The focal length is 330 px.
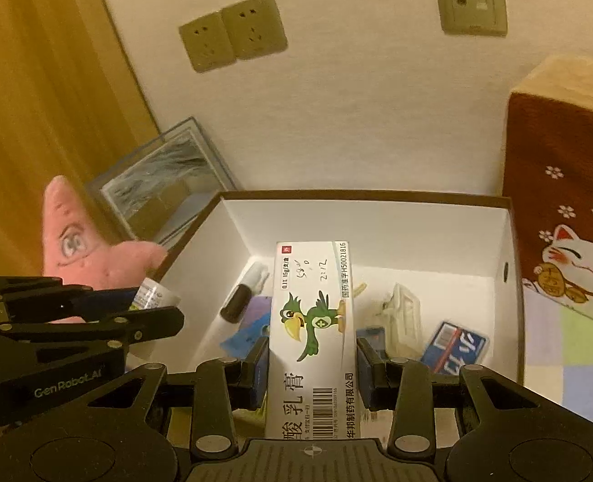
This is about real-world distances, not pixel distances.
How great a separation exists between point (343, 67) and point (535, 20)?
10.68 inches

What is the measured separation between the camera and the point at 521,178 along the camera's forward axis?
26.4 centimetres

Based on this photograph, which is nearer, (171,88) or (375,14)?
(375,14)

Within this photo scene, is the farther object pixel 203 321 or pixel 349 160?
pixel 349 160

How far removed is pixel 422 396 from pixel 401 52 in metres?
0.43

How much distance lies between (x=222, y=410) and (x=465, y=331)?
28.2 cm

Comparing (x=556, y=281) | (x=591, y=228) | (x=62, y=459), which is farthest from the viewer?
(x=556, y=281)

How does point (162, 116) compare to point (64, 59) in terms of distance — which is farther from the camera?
point (162, 116)

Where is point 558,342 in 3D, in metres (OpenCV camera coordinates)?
(0.273, 0.101, 0.264)

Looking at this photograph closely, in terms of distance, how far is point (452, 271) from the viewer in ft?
1.20

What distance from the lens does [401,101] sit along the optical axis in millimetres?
426

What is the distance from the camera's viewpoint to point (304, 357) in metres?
0.13

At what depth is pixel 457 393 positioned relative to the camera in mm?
78

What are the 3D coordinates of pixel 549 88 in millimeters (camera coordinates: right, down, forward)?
(209, -133, 205)

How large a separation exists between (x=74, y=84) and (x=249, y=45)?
0.29 meters

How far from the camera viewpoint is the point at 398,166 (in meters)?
0.50

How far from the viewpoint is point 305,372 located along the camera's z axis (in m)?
0.12

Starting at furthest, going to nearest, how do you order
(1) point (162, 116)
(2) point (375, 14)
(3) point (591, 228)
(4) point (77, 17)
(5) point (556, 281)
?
(1) point (162, 116) → (4) point (77, 17) → (2) point (375, 14) → (5) point (556, 281) → (3) point (591, 228)

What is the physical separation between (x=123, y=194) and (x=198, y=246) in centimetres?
20.9

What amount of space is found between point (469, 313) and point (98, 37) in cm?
69.5

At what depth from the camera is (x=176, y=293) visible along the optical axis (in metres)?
0.37

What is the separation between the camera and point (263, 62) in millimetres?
456

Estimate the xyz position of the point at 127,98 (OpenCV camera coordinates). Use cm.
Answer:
(-30.7, -26.1, 52.5)
